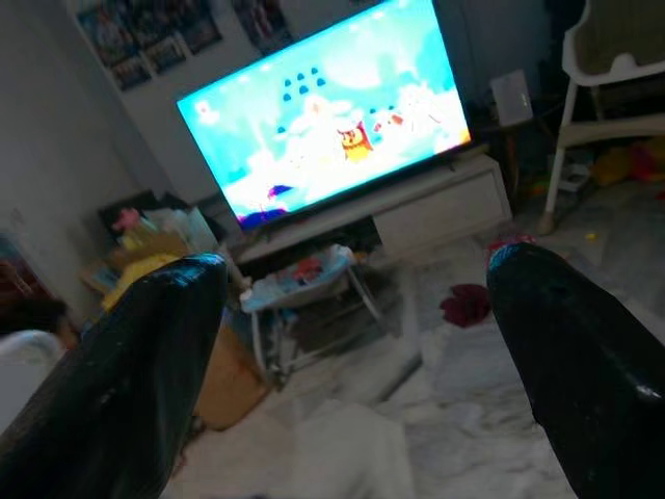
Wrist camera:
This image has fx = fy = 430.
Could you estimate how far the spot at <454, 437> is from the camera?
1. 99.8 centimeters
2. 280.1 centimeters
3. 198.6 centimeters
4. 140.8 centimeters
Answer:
1.
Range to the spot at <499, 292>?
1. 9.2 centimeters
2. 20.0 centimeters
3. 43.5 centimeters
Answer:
1.
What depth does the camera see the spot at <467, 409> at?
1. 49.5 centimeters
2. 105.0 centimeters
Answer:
2.
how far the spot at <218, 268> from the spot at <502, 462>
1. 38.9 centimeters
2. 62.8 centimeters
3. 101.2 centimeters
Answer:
3.
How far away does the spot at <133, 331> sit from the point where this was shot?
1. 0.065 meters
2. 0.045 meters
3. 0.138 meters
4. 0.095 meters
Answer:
1.
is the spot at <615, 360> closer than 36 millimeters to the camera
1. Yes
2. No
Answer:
2.
